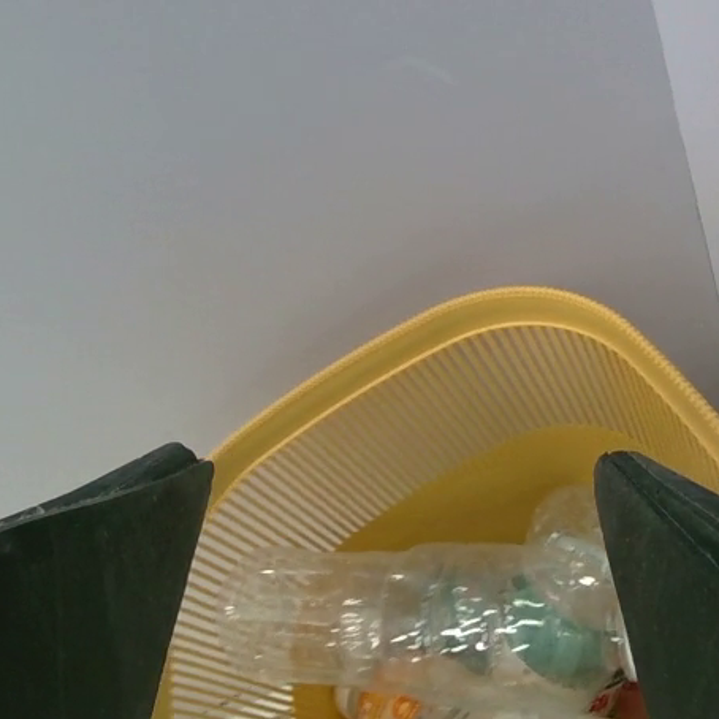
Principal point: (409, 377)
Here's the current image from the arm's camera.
Prompt: camera frame is x right, y up, z backward. where is the bottle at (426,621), in cm?
Response: (0.7, -10.2, -28.6)

